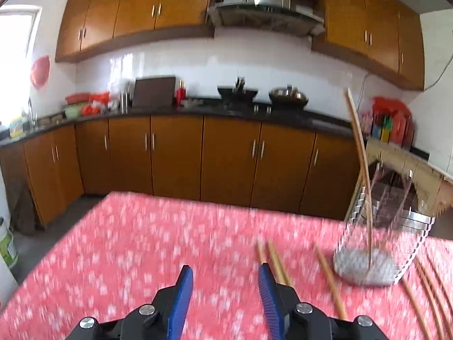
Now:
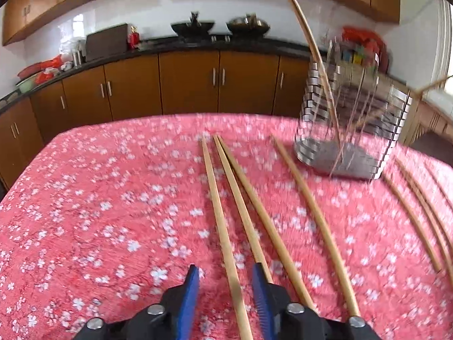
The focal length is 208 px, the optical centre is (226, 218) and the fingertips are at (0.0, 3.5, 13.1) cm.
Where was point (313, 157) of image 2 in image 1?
[347, 267]
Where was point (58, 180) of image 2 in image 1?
[121, 256]
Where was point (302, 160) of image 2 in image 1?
[338, 271]
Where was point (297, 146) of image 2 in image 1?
[335, 257]
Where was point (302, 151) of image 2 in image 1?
[339, 262]
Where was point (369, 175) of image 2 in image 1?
[389, 281]
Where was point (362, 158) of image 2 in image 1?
[387, 264]
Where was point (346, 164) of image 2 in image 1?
[372, 272]
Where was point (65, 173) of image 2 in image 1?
[128, 250]
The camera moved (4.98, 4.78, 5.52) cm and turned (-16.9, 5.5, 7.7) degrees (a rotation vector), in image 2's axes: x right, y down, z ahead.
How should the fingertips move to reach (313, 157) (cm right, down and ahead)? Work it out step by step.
In image 1: (347, 267)
Lens distortion: too large to triangulate
Depth ≈ 23.0 cm
Right of the camera ≈ 10.6 cm
Down from the camera ≈ -7.4 cm
From the fingertips = (right, down, depth) - fingertips = (10.6, -7.4, 23.0) - (0.0, 3.5, 13.1) = (10.6, -10.9, 9.9) cm
Is that point where the fingertips would close? no
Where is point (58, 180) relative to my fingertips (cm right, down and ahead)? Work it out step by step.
In image 1: (121, 256)
Lens distortion: too large to triangulate
Depth ≈ 20.5 cm
Right of the camera ≈ -22.3 cm
Down from the camera ≈ -4.9 cm
From the fingertips = (right, down, depth) - fingertips = (-22.3, -4.9, 20.5) - (0.0, 3.5, 13.1) = (-22.3, -8.4, 7.4) cm
Is that point where the fingertips would close? no
